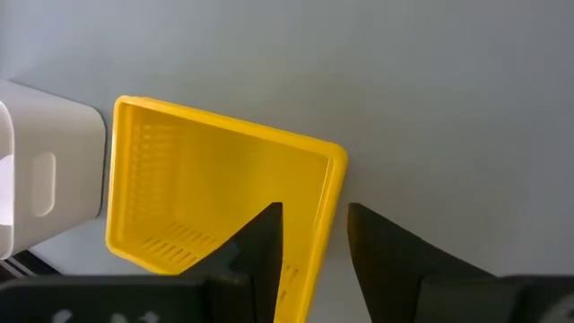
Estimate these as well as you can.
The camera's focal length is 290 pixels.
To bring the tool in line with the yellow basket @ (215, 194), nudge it left.
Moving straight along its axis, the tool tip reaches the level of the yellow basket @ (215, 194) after 14 centimetres.
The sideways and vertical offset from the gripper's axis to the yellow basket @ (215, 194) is 8 centimetres to the left and 6 centimetres down.
